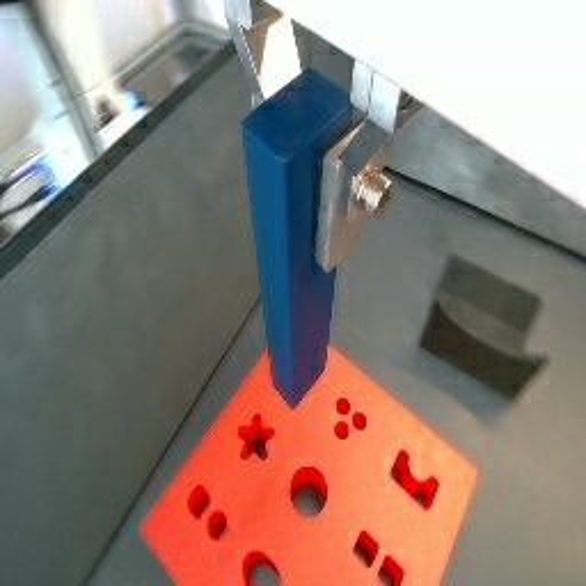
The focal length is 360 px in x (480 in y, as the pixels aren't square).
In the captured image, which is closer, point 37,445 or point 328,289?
point 328,289

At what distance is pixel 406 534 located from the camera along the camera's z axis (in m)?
0.320

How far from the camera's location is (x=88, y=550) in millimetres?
354

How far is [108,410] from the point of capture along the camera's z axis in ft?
1.221

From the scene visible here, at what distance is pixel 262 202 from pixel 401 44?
66 mm

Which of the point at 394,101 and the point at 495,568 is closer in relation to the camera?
the point at 394,101

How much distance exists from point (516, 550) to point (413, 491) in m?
0.115

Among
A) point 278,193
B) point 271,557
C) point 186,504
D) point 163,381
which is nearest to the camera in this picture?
point 278,193

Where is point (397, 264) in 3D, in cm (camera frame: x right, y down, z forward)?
(16.4, -3.4, 53.0)

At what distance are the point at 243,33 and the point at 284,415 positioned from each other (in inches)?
12.01

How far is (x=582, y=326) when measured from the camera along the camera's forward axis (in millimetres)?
471

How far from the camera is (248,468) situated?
35.1cm

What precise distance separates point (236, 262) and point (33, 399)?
250 millimetres

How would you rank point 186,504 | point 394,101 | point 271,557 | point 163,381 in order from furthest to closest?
point 163,381
point 186,504
point 271,557
point 394,101

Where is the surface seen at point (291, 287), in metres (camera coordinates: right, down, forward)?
(0.002, -0.002, 0.147)

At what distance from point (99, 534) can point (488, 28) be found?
432mm

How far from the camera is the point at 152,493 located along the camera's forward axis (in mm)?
390

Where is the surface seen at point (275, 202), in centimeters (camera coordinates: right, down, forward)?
(-0.3, -2.3, 12.0)

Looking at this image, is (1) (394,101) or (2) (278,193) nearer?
(1) (394,101)

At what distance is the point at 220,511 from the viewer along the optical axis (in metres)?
0.334

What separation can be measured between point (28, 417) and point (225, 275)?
0.236 m

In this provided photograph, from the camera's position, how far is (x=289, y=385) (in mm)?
210

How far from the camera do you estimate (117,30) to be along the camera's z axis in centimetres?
83.7
